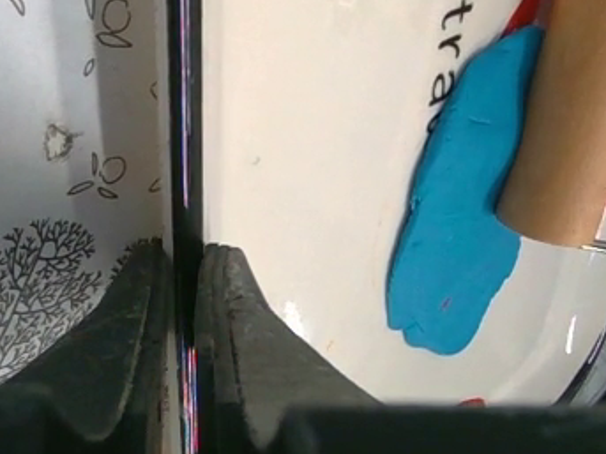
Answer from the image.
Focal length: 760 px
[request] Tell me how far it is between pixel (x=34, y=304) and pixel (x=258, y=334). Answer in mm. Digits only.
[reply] 58
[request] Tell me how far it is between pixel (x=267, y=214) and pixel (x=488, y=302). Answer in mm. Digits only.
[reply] 145
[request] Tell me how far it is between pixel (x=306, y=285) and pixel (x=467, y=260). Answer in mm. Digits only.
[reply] 84
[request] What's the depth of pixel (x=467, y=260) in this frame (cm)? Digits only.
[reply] 26.2
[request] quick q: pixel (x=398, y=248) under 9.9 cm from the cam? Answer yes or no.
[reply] no
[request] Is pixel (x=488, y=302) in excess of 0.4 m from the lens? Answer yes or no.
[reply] no
